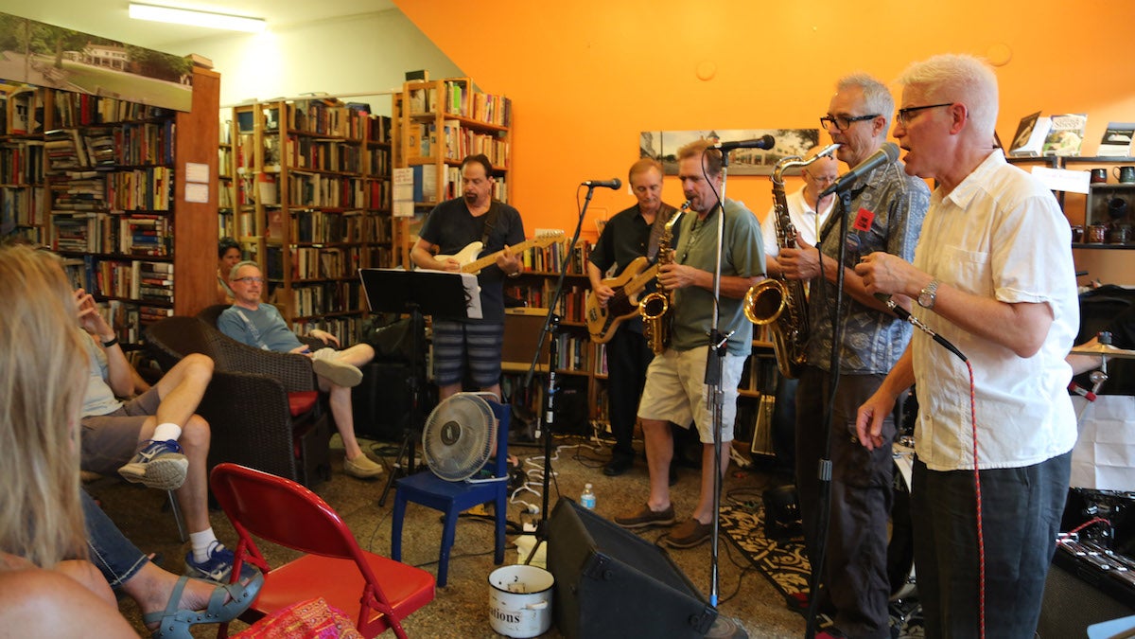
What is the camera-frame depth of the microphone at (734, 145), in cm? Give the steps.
Edges: (711, 145), (775, 142)
Real span across the view ≈ 20.2 cm
Span in the image = √((775 - 711)² + (145 - 142)²) = 64 px
Focal length ≈ 740 px
Depth = focal length · real span / span in the image = 740 · 20.2 / 64 = 233.6 cm
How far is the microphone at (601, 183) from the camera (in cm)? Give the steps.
Edges: (581, 184), (621, 184)
Real span across the view ≈ 17.0 cm
Span in the image = 621 - 581 = 40 px
Depth = focal length · real span / span in the image = 740 · 17.0 / 40 = 314.5 cm
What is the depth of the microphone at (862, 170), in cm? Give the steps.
Edges: (822, 197), (898, 146)
Real span across the view ≈ 20.8 cm
Span in the image = √((898 - 822)² + (197 - 146)²) = 92 px
Depth = focal length · real span / span in the image = 740 · 20.8 / 92 = 167.3 cm
